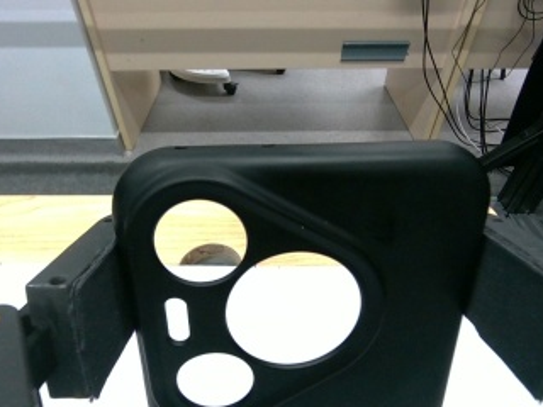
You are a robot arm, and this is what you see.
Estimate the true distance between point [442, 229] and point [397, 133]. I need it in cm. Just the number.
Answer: 159.4
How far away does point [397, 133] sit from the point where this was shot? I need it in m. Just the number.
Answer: 1.563
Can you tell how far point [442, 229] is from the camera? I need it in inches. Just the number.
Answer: 3.1
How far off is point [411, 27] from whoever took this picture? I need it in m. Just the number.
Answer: 1.151
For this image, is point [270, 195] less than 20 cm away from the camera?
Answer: yes
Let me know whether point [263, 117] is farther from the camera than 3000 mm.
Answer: no
